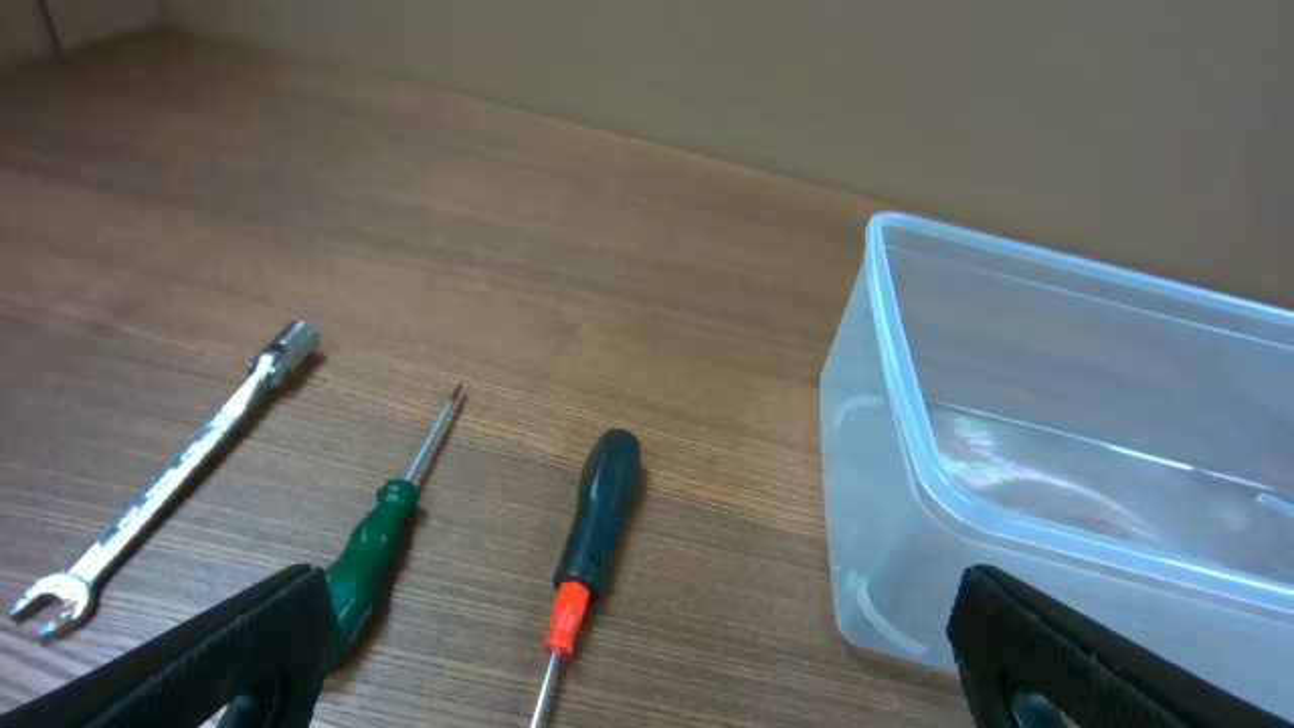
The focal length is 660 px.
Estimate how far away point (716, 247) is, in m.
0.457
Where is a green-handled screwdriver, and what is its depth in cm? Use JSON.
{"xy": [360, 567], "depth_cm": 22.1}
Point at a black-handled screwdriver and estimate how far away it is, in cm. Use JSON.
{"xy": [613, 468], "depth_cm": 26.9}
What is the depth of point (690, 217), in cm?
48.5
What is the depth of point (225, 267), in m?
0.345
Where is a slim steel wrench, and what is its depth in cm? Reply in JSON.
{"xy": [69, 587], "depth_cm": 20.5}
